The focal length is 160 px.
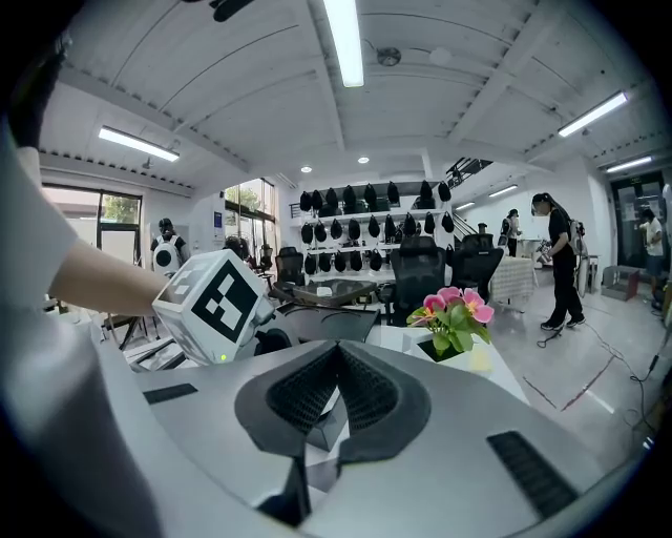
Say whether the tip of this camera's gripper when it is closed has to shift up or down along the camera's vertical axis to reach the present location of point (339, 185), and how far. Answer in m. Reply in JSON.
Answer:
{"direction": "up", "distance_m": 1.077}

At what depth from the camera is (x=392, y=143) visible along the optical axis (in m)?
2.204

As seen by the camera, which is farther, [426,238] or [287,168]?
[287,168]

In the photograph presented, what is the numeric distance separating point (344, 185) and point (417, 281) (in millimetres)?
1447

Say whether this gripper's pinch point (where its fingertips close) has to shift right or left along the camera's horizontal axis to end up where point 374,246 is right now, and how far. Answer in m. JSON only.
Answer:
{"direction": "right", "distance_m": 0.464}

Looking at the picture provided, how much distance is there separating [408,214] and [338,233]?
0.898 meters

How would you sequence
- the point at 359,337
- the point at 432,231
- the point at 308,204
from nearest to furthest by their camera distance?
the point at 359,337 < the point at 432,231 < the point at 308,204

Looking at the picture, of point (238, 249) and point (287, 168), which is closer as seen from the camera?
point (287, 168)

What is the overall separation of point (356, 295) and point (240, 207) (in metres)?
5.377

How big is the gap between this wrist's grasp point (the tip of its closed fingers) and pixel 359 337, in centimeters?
15.9

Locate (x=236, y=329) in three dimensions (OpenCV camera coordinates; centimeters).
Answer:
(-8.9, 5.8, 12.2)

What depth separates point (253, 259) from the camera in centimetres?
493.6

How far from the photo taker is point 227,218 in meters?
4.421

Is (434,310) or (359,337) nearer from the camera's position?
(434,310)

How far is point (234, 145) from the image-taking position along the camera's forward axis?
2005 millimetres

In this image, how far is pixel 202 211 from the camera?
3484 mm

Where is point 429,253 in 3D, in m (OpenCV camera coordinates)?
(0.843, -0.095, 1.326)

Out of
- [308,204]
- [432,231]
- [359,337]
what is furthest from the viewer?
[308,204]

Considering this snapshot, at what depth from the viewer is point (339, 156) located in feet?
8.035

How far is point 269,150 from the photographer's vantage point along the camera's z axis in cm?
238.4

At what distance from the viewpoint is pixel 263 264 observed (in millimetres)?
4843

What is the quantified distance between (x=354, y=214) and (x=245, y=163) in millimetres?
2550

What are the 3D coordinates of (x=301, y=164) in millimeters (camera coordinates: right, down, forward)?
(-645, -1820, 2592)

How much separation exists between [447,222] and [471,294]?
2.029m

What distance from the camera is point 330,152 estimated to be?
246.2 cm

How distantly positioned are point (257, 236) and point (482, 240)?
6.158 metres

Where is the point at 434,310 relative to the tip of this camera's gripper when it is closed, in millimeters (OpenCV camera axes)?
(140, 11, 88)
